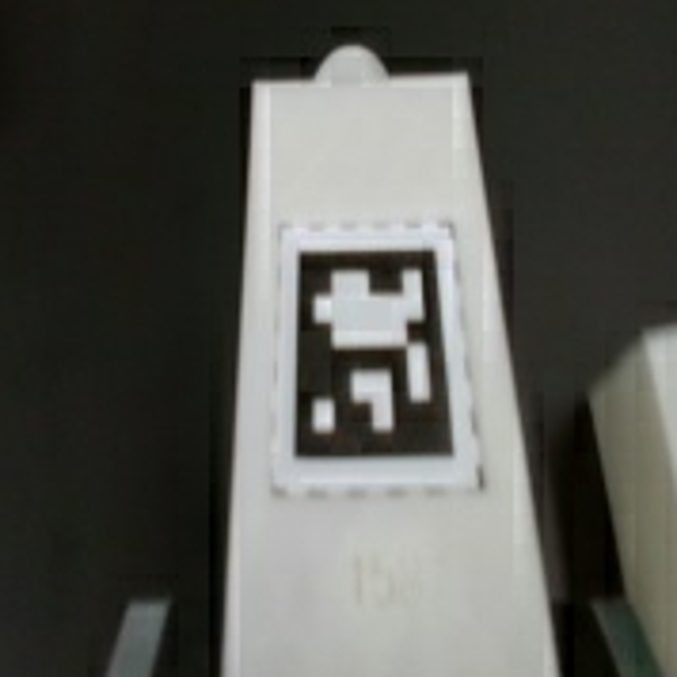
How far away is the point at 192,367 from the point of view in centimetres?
17.5

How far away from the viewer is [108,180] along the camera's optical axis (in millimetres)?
184

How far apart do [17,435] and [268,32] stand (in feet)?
0.348

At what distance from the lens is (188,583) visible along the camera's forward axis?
0.528ft

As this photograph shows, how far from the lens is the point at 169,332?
176 millimetres

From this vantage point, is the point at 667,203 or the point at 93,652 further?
the point at 667,203

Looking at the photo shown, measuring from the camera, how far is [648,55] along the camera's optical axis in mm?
230

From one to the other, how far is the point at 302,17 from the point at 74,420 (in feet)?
0.350

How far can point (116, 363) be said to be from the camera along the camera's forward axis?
171mm

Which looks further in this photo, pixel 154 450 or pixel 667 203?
pixel 667 203

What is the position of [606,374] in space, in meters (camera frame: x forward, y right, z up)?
(0.194, 0.086, -0.007)

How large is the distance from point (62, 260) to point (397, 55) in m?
0.116

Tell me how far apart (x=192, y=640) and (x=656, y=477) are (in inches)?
4.98

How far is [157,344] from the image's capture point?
0.175m

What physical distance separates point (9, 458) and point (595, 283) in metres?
0.181

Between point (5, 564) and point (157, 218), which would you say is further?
point (157, 218)

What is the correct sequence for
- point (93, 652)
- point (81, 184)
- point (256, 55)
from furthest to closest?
point (256, 55) → point (81, 184) → point (93, 652)

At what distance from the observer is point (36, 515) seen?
6.27 inches

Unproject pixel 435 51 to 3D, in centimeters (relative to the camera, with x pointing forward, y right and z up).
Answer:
(21.5, 3.5, 5.8)

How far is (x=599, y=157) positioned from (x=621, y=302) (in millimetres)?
32

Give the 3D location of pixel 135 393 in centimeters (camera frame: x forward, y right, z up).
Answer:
(17.0, -5.8, -0.9)

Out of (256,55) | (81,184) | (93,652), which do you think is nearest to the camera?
(93,652)

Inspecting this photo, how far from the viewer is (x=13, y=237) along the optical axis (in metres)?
0.175
